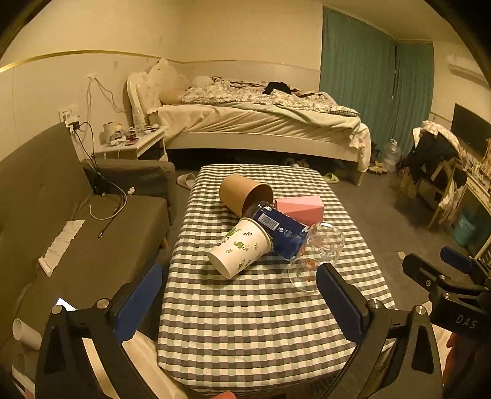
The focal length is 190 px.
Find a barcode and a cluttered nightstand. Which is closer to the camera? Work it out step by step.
Barcode: at (266, 220), depth ≈ 30.8 cm
Cluttered nightstand: at (125, 150), depth ≈ 90.5 cm
Comparison: 30.8 < 90.5
Answer: barcode
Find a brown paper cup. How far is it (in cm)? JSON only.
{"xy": [239, 191], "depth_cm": 35.2}
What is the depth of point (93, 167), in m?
0.740
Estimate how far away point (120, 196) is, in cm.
78.9
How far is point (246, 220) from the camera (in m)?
0.296
